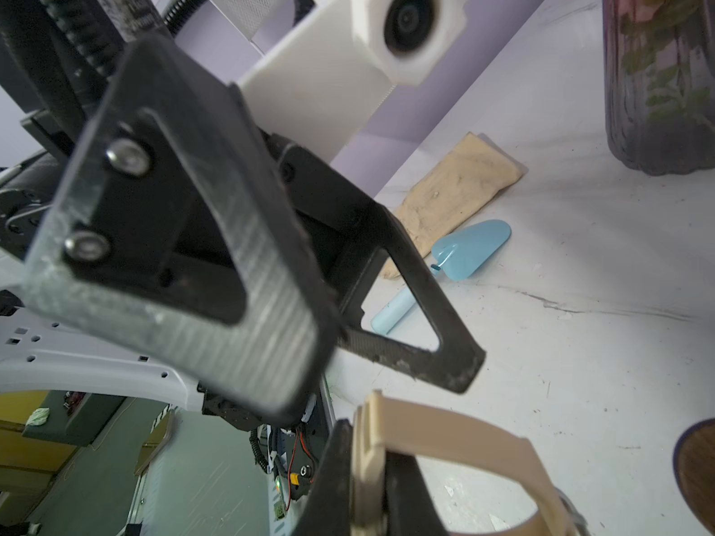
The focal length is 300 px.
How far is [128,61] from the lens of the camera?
61mm

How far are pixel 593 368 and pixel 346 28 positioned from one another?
0.892ft

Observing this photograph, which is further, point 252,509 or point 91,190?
point 252,509

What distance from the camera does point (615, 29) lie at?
20.2cm

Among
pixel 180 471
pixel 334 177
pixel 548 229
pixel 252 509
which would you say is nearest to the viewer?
pixel 334 177

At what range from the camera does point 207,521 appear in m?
0.473

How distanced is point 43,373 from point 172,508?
15.86 inches

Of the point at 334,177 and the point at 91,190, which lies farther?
the point at 334,177

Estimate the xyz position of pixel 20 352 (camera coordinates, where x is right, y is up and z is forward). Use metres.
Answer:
(-0.309, -0.072, 0.289)

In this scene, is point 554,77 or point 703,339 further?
point 554,77

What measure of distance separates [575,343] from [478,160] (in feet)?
0.865

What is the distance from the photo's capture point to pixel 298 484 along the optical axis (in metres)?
0.370

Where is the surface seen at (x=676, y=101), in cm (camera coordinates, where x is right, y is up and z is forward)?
(23.3, 11.3, 21.2)

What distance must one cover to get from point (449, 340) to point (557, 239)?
262 mm

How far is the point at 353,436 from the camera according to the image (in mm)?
82

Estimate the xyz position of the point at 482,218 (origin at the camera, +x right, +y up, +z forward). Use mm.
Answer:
(158, 58, 377)

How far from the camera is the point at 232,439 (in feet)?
1.741

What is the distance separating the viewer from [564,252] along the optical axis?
0.942 ft

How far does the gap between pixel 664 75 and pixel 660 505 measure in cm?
26.1

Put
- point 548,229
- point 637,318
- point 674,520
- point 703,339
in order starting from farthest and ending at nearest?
1. point 548,229
2. point 637,318
3. point 703,339
4. point 674,520

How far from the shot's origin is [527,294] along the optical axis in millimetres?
294

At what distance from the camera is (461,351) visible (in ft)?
0.333

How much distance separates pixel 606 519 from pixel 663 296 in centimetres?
15.0
